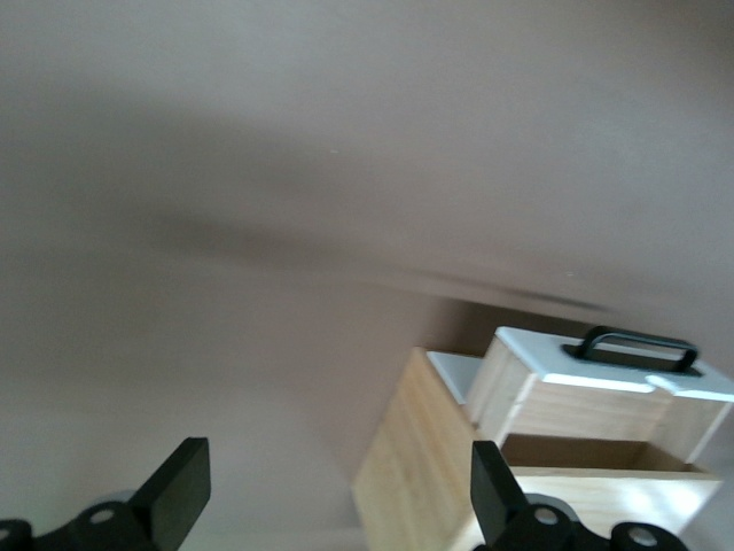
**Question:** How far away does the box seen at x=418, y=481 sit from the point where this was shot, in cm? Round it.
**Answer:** 50

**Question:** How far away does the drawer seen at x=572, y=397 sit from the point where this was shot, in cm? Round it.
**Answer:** 52

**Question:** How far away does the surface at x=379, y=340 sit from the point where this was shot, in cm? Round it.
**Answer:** 55

